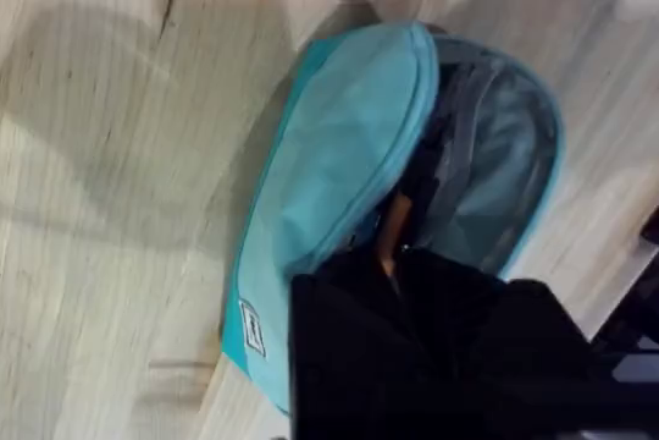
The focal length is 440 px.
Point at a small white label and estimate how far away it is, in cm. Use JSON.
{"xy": [252, 323], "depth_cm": 22.7}
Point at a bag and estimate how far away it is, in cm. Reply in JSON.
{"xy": [414, 102], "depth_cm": 18.1}
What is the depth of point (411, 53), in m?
0.19
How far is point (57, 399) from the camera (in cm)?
28.5
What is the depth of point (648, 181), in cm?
35.2
